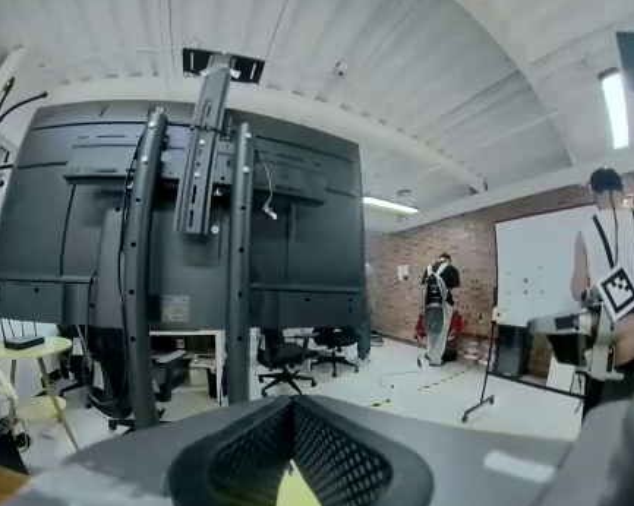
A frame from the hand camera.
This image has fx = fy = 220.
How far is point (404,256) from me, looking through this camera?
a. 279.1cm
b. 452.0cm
b
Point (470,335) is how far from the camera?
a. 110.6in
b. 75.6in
a
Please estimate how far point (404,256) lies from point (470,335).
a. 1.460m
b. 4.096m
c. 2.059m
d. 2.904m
c
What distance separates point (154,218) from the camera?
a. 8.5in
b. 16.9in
b
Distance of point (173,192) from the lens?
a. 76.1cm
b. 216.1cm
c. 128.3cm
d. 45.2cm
d
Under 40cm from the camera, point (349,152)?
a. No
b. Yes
a
